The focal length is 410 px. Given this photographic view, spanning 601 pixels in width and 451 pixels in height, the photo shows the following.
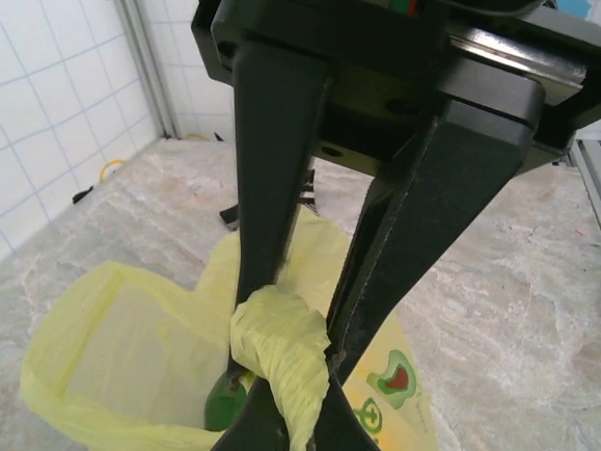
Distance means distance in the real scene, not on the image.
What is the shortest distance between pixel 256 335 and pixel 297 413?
27mm

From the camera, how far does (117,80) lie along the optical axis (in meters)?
0.722

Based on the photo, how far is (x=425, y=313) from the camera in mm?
402

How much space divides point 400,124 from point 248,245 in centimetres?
4.8

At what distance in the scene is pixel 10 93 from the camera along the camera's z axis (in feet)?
1.783

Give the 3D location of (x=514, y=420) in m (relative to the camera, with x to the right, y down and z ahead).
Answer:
(0.164, 0.149, 0.315)

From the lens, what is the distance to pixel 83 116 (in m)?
0.662

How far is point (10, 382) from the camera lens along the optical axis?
1.247 ft

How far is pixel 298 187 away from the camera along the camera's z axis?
0.086 metres

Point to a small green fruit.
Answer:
[223,406]

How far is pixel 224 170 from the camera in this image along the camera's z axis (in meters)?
0.662

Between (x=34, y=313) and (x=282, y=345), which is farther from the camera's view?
(x=34, y=313)

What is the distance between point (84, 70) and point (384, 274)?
2.382 ft

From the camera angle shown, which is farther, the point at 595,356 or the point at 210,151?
the point at 210,151

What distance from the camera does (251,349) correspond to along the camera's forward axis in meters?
0.087

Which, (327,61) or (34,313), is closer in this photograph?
(327,61)

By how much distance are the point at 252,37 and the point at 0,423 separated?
425mm

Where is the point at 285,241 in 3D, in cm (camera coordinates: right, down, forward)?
(-0.3, 0.4, 9.1)
